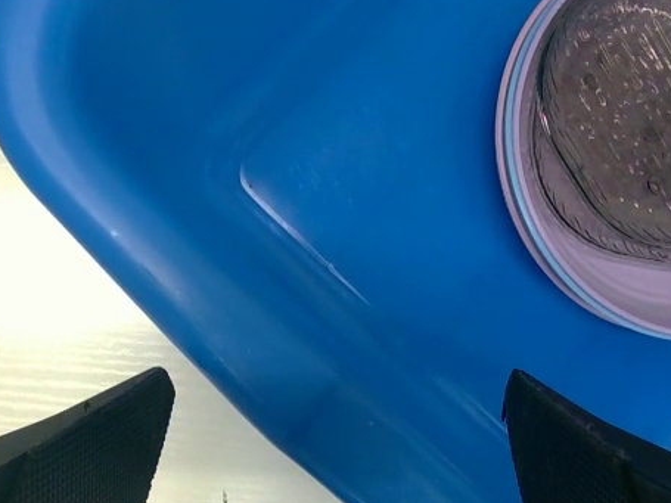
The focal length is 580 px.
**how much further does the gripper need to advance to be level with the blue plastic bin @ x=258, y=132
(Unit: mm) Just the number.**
166

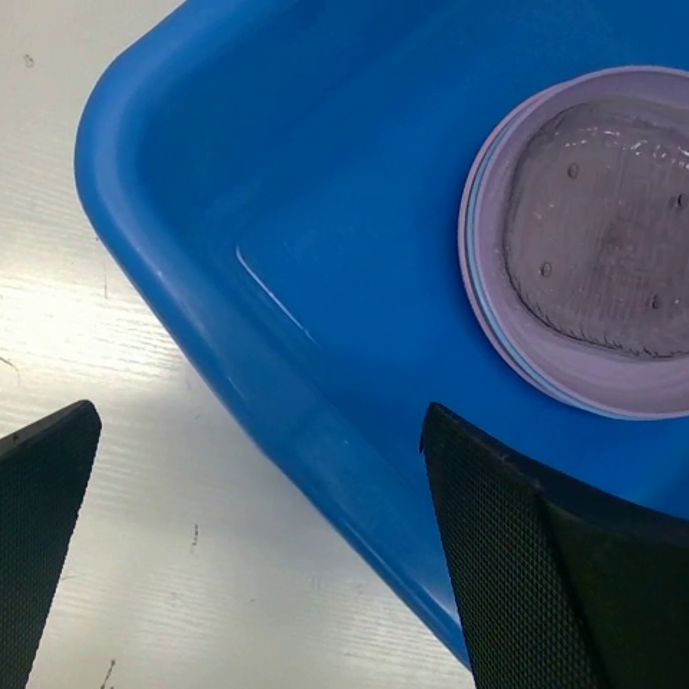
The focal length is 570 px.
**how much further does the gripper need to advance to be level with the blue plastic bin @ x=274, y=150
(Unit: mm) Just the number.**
208

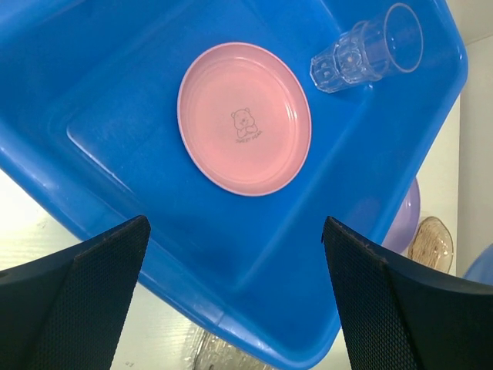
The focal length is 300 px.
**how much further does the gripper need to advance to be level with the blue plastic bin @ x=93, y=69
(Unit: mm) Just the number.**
220

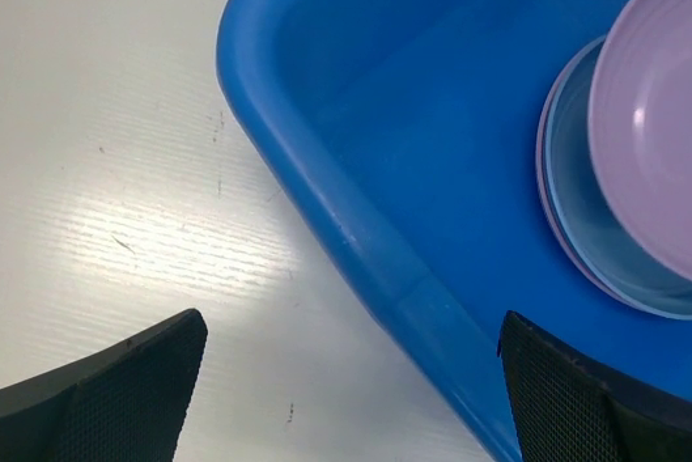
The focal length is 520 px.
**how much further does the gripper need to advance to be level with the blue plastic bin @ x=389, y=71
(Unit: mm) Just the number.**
228

